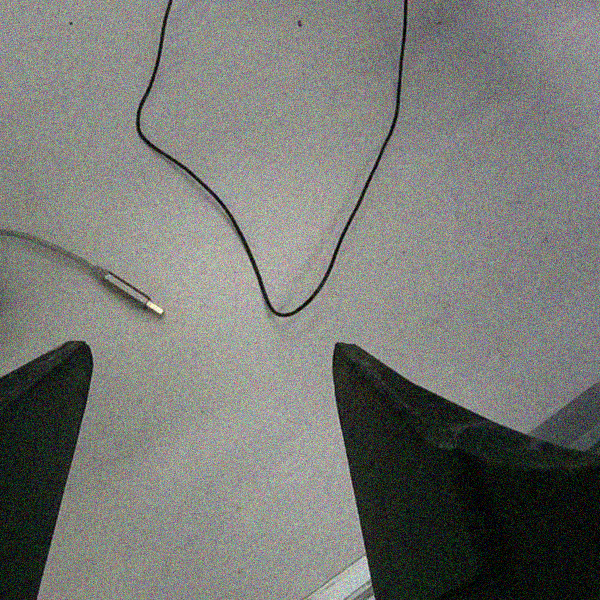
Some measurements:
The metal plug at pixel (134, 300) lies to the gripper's left.
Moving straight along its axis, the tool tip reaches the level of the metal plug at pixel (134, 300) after 13.1 cm.
